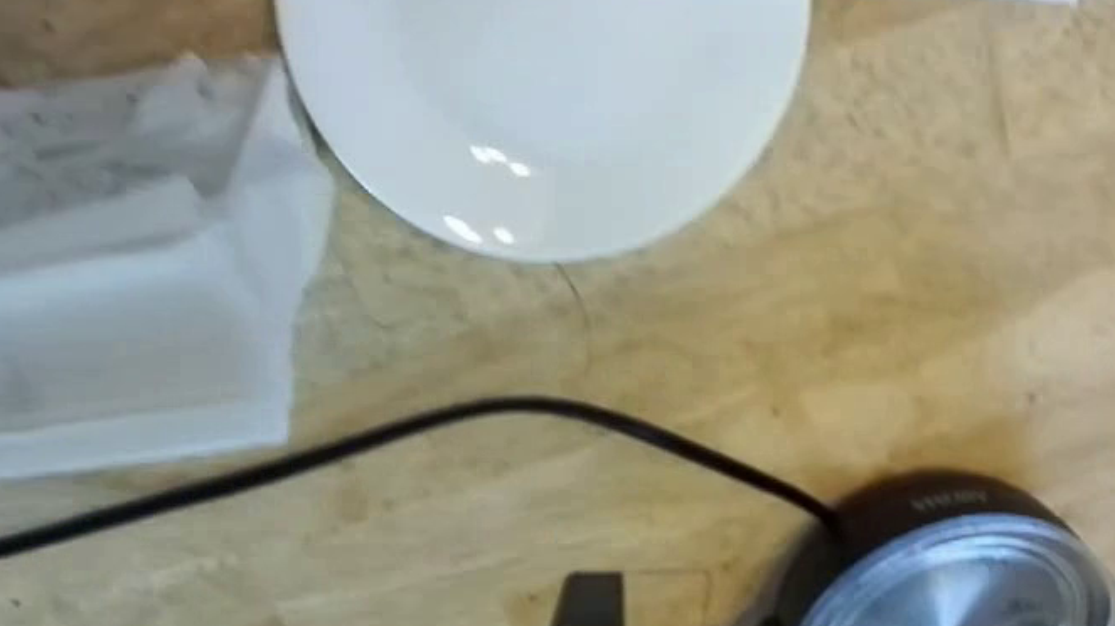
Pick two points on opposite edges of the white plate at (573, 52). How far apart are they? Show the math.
Actual span: about 17.3 cm
Edges: (285, 52), (802, 52)
Span in the image = 802 - 285 = 517 px
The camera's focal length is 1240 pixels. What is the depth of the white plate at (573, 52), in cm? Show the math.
Distance = focal length * actual span / span in the image = 1240 * 17.3 / 517 = 41.5 cm
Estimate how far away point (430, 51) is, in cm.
41.0
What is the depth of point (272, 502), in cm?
49.7
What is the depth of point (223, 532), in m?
0.50
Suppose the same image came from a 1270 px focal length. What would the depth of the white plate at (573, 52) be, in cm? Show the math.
Distance = focal length * actual span / span in the image = 1270 * 17.3 / 517 = 42.5 cm
